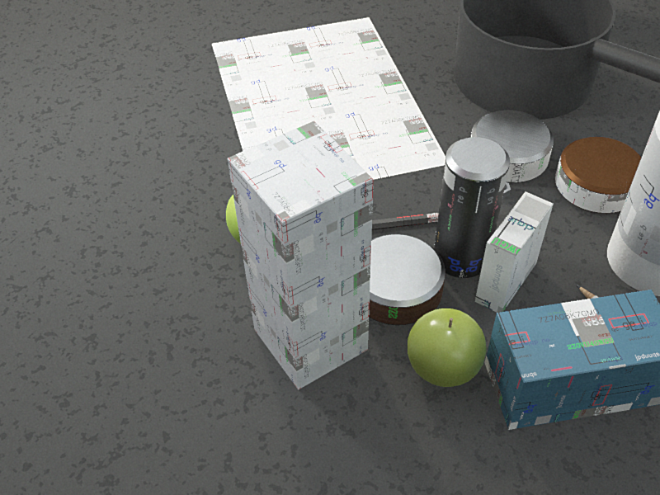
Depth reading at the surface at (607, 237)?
From the lens, the surface at (607, 237) is about 0.755 m away.
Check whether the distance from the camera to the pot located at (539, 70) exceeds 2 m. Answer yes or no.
No
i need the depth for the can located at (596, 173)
The distance from the camera to the can located at (596, 173) is 0.764 m.
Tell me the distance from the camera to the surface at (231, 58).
The camera's distance to the surface at (231, 58) comes out to 0.963 m.
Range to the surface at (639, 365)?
Measured from the camera, the surface at (639, 365) is 0.575 m away.
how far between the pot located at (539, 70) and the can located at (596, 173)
The direct distance between the pot located at (539, 70) and the can located at (596, 173) works out to 0.136 m.
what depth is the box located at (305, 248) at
The distance between the lens and the box located at (305, 248) is 0.525 m.
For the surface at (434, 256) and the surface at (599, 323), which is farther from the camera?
Comparing how far the surface at (434, 256) and the surface at (599, 323) are from the camera, the farther is the surface at (434, 256).
